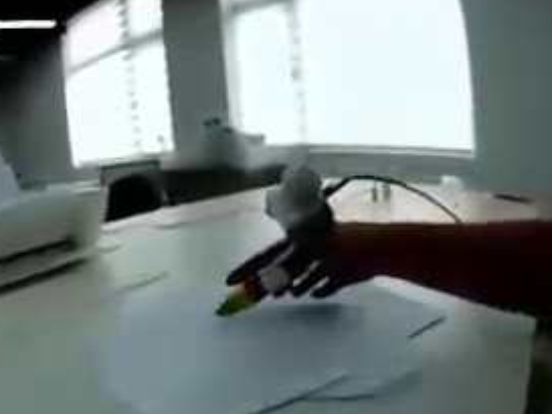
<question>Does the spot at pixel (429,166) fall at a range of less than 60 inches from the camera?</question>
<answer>No</answer>
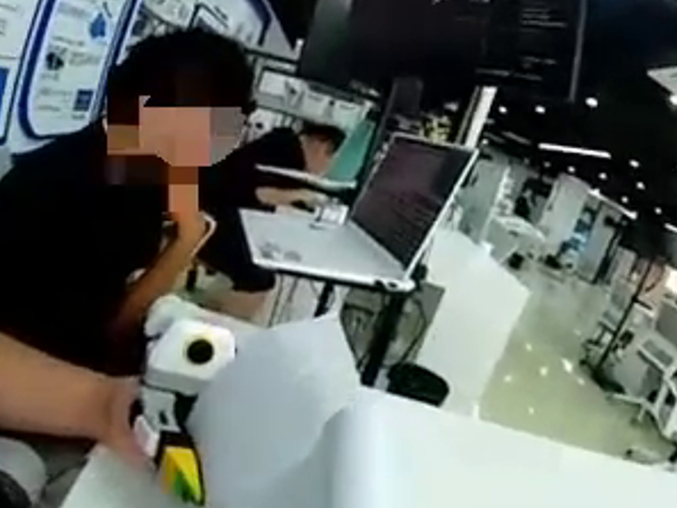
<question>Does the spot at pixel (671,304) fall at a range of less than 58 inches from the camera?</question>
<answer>No</answer>
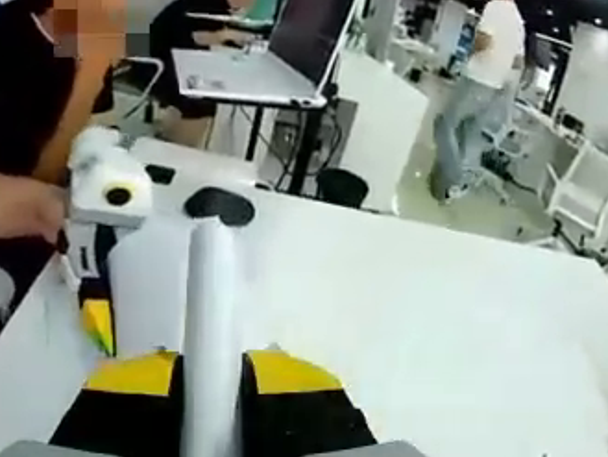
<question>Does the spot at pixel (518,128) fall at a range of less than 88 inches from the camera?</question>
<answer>No</answer>
